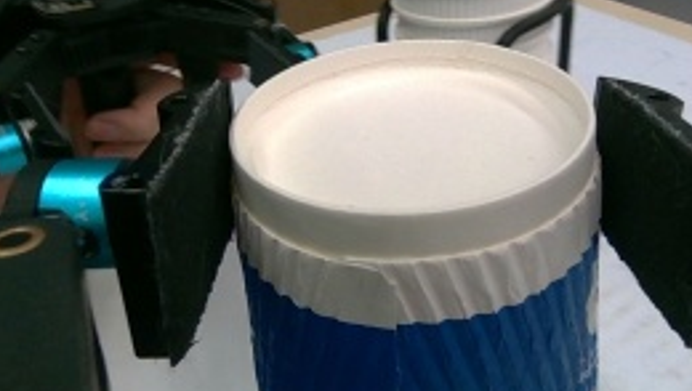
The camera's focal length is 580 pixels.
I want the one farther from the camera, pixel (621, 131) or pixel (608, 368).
pixel (608, 368)
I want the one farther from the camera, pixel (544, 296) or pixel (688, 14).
pixel (688, 14)
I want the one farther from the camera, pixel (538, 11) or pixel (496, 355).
pixel (538, 11)
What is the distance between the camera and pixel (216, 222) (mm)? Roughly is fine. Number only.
96
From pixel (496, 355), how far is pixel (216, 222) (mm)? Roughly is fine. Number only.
48
